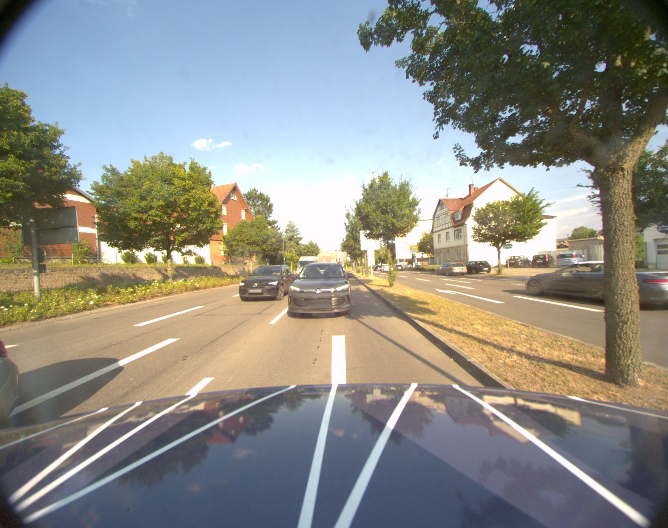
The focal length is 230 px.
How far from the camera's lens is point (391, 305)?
8.44 meters

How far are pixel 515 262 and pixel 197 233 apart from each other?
33.6 m

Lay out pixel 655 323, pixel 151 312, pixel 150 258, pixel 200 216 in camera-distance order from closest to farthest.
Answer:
pixel 655 323, pixel 151 312, pixel 200 216, pixel 150 258

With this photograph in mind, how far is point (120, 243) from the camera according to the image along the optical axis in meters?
14.9

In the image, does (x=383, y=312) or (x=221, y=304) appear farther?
(x=221, y=304)

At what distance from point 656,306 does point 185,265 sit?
107ft

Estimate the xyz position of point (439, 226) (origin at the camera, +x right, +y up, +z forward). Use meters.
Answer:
(18.02, 7.00, 40.64)

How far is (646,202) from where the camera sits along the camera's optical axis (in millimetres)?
11343

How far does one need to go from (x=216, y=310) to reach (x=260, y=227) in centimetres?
1634

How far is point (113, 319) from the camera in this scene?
811 cm

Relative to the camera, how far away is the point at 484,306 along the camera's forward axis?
829 cm

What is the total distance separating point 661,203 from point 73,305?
25020mm

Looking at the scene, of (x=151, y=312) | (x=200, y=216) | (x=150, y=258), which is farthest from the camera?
(x=150, y=258)

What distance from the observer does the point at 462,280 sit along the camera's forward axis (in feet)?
65.1

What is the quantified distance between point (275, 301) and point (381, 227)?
19.9ft

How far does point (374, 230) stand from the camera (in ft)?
44.3

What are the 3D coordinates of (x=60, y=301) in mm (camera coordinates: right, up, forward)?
(-10507, -1320, 8965)

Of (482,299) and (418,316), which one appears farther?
(482,299)

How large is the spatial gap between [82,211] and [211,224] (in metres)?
13.8

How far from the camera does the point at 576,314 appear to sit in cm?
682

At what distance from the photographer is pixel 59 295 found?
9.79m

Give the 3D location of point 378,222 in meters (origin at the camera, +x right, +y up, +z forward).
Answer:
(2.10, 2.14, 11.34)

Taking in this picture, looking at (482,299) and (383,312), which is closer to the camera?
(383,312)
